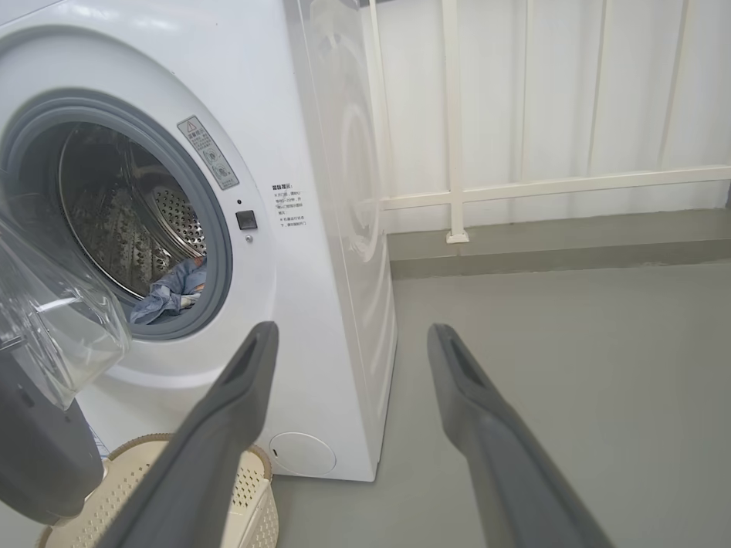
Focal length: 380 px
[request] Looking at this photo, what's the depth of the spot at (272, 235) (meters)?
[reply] 0.429m
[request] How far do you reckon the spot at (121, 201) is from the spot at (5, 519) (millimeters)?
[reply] 658mm
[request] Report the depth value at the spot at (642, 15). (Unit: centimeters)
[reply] 110.4cm
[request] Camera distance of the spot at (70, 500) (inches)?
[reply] 10.4in
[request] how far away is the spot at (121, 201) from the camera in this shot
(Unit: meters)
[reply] 0.758m
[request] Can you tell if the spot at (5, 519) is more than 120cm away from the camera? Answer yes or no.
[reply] no
